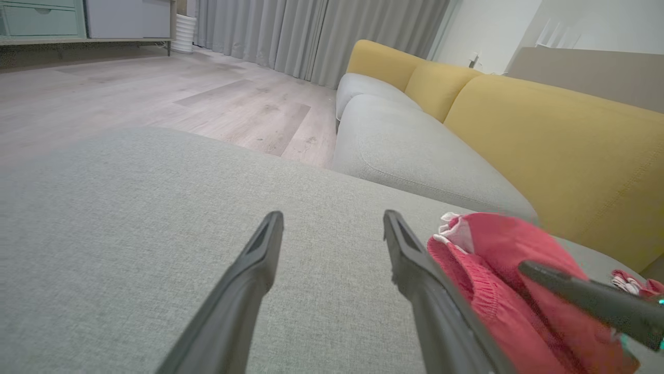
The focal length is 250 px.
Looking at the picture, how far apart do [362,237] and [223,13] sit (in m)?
3.90

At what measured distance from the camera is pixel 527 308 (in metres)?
0.18

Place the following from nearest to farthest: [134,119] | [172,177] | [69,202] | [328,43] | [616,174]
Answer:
[69,202]
[172,177]
[616,174]
[134,119]
[328,43]

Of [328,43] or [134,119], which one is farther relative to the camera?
[328,43]

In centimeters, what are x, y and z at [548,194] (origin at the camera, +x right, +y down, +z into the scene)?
(64.3, -1.2, 73.6)

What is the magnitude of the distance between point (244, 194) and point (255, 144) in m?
1.08

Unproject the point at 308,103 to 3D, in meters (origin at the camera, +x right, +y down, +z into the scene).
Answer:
(-0.218, -0.877, 2.343)

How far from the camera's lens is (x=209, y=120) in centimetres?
138.8

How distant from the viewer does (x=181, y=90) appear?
166.6 cm

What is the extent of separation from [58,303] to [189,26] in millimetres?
3258

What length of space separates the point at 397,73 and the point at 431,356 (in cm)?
288.4

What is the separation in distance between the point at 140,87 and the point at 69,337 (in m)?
1.86

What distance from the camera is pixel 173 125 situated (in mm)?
1219

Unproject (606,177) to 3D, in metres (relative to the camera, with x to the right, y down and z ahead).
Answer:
(0.684, -0.053, 0.600)

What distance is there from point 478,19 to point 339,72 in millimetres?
1713

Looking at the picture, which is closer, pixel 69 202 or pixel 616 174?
pixel 69 202

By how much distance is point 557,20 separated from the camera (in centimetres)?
140.6

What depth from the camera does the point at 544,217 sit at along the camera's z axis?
72.6 centimetres

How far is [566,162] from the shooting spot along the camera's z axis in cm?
70.6

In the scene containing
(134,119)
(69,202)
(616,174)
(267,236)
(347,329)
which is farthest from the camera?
(134,119)

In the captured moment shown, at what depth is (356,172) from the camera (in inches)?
25.65

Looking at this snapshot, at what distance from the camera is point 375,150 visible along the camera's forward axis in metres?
0.69

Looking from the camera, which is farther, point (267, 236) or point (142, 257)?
point (142, 257)
